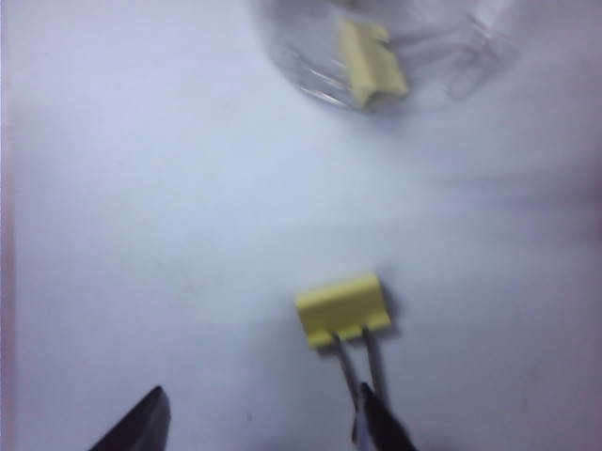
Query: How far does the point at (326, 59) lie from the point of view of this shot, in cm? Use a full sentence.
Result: In camera coordinates, the point at (326, 59) has a depth of 14.9 cm.
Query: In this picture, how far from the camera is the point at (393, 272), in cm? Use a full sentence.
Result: From the lens, the point at (393, 272) is about 13.5 cm away.
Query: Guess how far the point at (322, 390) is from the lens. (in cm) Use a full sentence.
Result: The point at (322, 390) appears at a camera distance of 12.9 cm.
